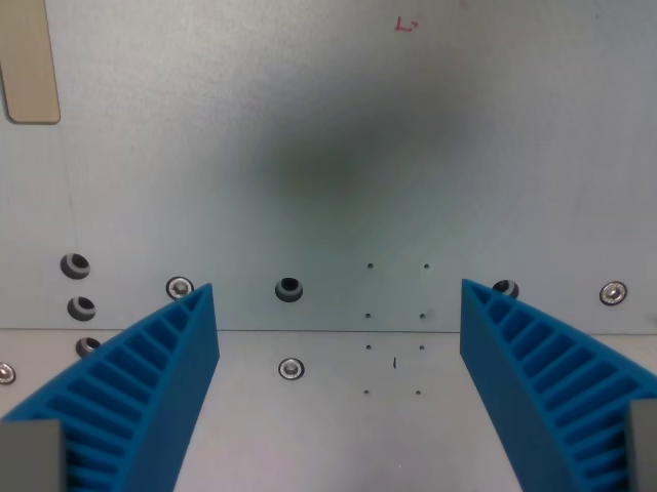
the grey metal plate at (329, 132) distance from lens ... 14.6 inches.
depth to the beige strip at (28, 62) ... 13.9 inches.
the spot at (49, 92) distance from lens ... 14.1 inches.
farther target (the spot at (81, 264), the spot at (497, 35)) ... The spot at (81, 264).
